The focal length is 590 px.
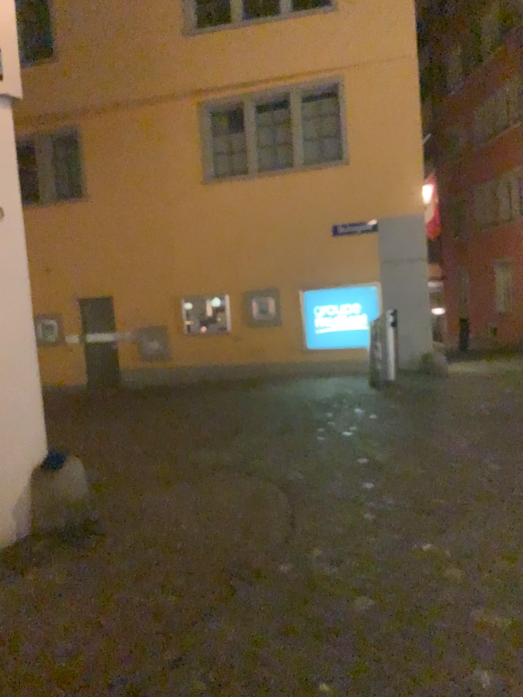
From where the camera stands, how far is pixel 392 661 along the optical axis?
7.99ft

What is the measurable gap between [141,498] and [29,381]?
1.30 meters

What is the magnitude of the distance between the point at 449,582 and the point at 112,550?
206 centimetres

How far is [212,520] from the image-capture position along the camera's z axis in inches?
165

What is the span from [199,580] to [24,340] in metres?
2.01

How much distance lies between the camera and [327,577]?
3225 mm

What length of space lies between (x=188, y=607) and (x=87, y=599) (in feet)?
1.92

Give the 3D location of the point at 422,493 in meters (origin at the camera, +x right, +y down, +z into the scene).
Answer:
(1.21, 1.14, 4.40)

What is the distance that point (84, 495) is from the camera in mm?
4234

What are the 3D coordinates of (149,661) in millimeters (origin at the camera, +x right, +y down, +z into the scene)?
(-494, 1433, 2629)

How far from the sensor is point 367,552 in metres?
3.48

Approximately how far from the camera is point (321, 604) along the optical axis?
9.66 feet

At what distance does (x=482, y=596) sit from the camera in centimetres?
289

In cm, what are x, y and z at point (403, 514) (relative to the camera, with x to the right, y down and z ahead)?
(97, 119, 402)

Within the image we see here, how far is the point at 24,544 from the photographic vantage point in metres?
3.89

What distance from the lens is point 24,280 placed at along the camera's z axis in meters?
4.05
